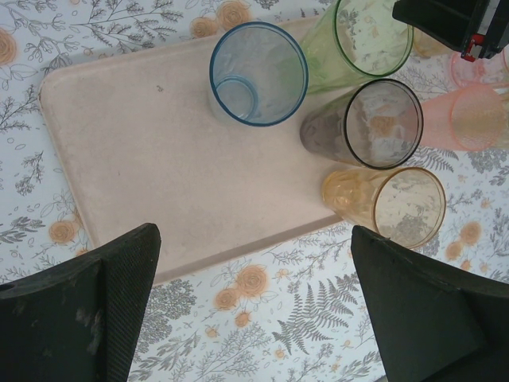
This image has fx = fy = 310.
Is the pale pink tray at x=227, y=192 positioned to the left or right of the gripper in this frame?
Left
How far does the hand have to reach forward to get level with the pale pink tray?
Roughly 175mm
